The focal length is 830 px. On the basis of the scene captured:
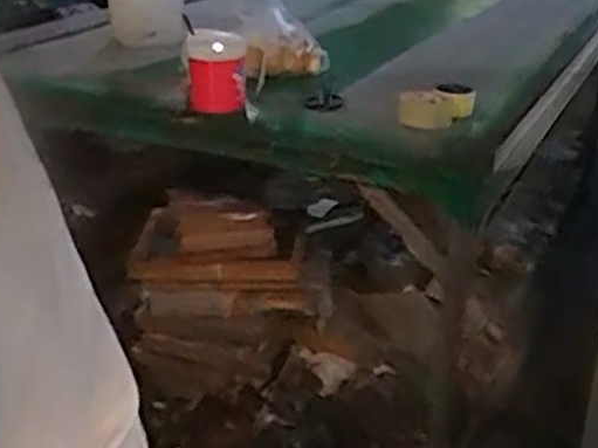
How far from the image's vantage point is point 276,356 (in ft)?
7.064

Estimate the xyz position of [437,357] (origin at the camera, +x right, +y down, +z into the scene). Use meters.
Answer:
(0.368, 0.356, 2.199)

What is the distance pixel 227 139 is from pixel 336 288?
2.583 ft

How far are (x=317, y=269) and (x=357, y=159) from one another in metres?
0.747

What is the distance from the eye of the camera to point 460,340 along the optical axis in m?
2.291

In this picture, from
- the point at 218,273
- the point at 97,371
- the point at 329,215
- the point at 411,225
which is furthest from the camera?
the point at 329,215

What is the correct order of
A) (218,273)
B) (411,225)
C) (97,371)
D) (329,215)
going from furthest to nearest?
(329,215)
(218,273)
(411,225)
(97,371)

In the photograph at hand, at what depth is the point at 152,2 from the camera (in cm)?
199.3

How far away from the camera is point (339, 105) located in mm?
1660

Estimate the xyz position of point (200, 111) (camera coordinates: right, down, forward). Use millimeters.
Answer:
(-184, -214, 1619)

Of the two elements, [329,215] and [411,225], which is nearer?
[411,225]

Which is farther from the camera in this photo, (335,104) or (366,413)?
(366,413)

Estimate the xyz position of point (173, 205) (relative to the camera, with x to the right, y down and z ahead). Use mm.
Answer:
(-301, -46, 2089)

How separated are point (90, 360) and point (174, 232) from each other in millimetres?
1673

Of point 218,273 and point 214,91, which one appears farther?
point 218,273

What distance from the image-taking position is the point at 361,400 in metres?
2.148

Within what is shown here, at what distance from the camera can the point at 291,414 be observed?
2.120 metres

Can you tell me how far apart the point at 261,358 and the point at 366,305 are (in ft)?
1.122

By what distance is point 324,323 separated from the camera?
2.267 meters

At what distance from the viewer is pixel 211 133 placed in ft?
5.414

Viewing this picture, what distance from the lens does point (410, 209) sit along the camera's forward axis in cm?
154.0

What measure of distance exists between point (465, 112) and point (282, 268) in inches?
25.99

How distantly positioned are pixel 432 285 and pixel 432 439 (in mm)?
757
